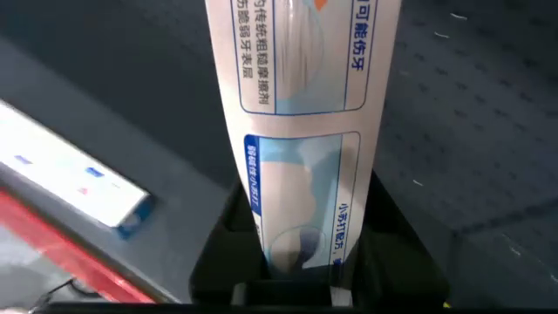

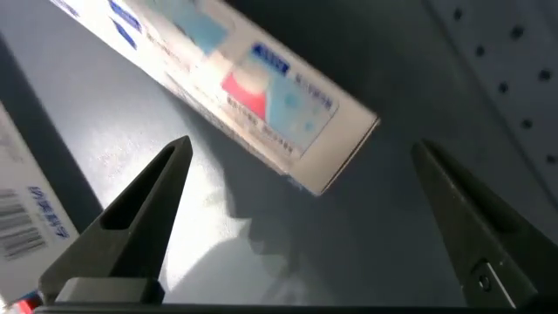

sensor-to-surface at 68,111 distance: 166 millimetres
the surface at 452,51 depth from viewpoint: 175 millimetres
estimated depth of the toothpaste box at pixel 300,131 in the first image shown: 60 millimetres
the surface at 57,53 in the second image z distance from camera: 167 millimetres
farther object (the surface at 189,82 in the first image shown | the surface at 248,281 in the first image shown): The surface at 189,82 in the first image shown
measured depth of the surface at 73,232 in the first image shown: 282 millimetres
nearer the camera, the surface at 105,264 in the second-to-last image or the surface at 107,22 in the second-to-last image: The surface at 105,264 in the second-to-last image
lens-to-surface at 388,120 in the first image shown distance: 372 millimetres
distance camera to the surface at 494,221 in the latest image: 79 millimetres
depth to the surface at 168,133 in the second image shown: 169 millimetres
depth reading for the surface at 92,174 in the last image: 166 millimetres
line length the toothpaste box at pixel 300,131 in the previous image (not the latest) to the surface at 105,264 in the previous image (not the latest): 300 millimetres
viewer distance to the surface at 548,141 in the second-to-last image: 301 millimetres
